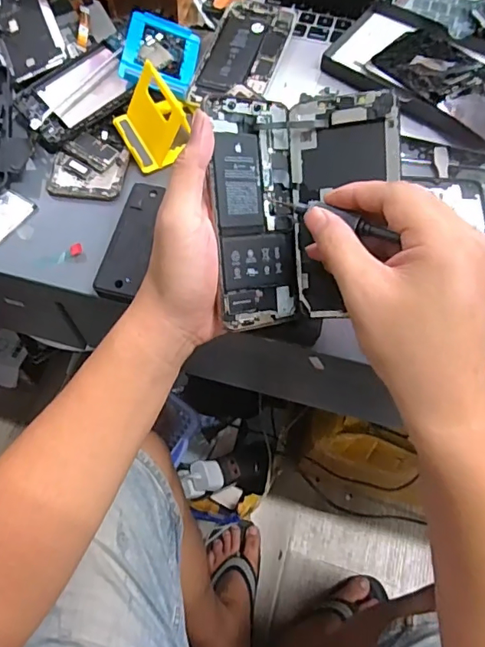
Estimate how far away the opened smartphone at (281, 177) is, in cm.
34.9
